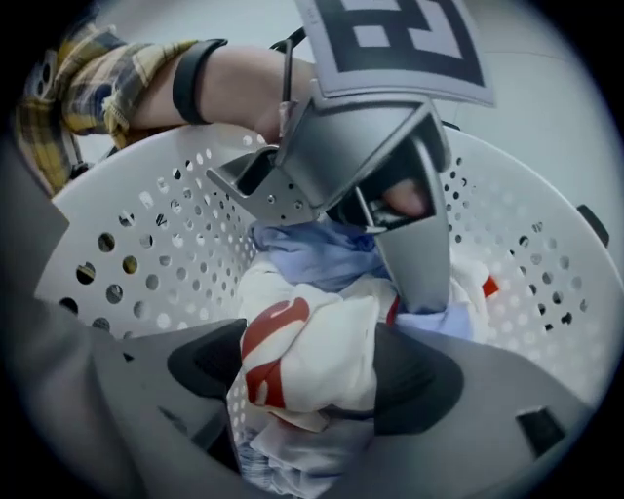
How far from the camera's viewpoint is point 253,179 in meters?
0.10
